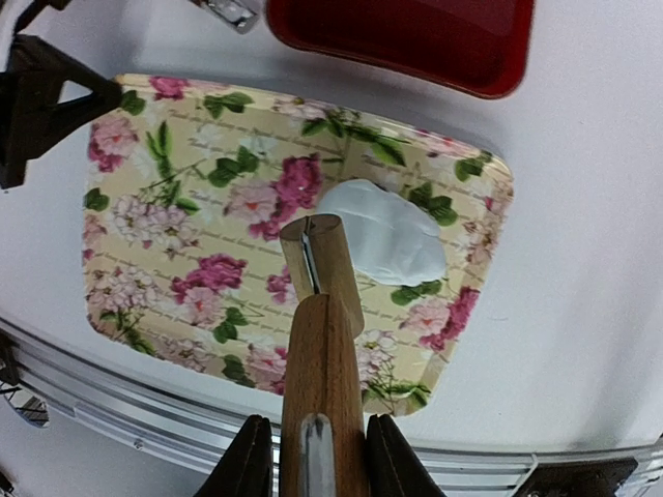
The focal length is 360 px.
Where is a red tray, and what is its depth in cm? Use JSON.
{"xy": [466, 46], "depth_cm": 19.8}
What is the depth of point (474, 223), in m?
0.230
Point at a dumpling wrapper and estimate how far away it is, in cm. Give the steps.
Position in the image: (395, 242)
Opposite edges: (320, 201), (445, 270)
Apparent span = sqrt((445 - 320)^2 + (270 - 201)^2) = 143 px
Real span: about 9.2 cm
Depth = focal length * real span / apparent span = 360 * 9.2 / 143 = 23.2 cm
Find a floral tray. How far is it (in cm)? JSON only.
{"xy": [205, 166], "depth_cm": 22.9}
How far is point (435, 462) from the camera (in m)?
0.290
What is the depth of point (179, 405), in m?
0.291
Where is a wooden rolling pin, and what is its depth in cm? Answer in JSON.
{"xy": [321, 370], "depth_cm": 9.9}
